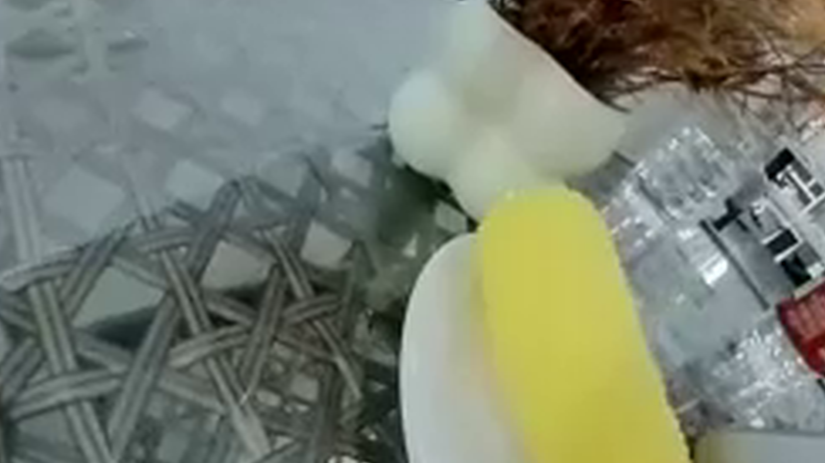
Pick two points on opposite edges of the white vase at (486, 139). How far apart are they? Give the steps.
Real size ≈ 6.9 cm
Edges: (448, 188), (551, 58)
Size in pixels = √((551 - 448)² + (188 - 58)²) = 166 px
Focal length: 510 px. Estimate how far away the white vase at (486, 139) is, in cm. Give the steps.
Distance from the camera = focal length × real size / size in pixels = 510 × 6.9 / 166 = 21.2 cm
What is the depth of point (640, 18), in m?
0.160
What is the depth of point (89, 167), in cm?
14.8
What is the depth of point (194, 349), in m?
0.137
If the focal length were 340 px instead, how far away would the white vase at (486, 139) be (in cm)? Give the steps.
Distance from the camera = focal length × real size / size in pixels = 340 × 6.9 / 166 = 14.1 cm
